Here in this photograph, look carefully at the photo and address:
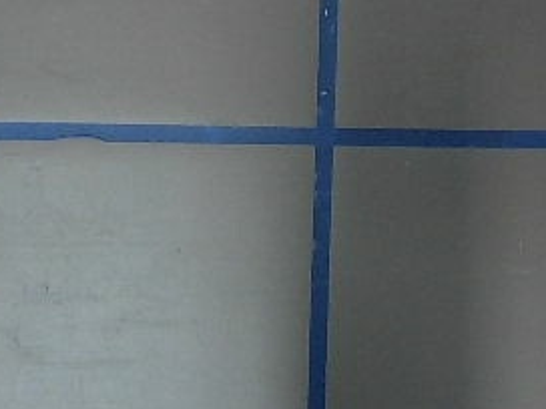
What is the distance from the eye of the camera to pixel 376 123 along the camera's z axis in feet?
1.671

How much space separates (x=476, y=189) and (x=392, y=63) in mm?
84

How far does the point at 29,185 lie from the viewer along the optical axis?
19.81 inches

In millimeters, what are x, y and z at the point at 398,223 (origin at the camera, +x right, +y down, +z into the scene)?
(69, 11, 515)

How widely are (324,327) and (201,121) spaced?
133 mm

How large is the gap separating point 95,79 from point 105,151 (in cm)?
3.9

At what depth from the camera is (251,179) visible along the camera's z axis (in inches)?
20.03

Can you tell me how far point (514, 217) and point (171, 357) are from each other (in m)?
0.205

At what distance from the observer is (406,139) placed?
511 mm

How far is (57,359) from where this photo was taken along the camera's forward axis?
0.513m

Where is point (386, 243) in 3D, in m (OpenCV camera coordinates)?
(0.062, 0.022, 0.515)

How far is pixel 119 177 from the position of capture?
50.5 cm

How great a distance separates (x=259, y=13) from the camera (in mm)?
501

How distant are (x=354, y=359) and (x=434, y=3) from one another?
20.0 cm

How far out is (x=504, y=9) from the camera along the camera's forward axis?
50.7 cm

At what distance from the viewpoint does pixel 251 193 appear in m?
0.509

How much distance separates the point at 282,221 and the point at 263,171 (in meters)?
0.029

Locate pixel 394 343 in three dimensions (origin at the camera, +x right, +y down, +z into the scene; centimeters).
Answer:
(6.8, 7.8, 52.0)
